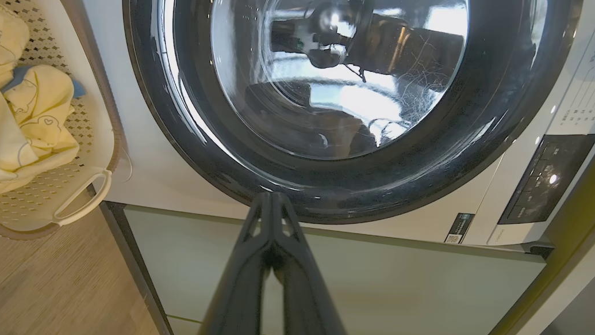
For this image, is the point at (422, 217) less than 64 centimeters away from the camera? Yes.
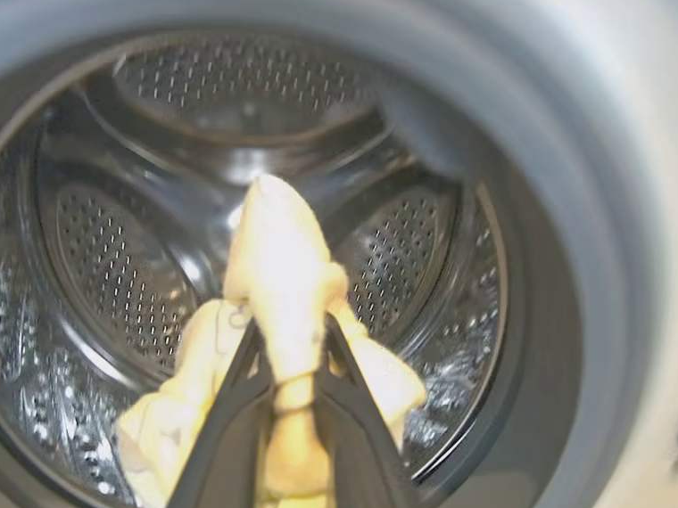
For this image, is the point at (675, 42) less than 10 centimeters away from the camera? No.
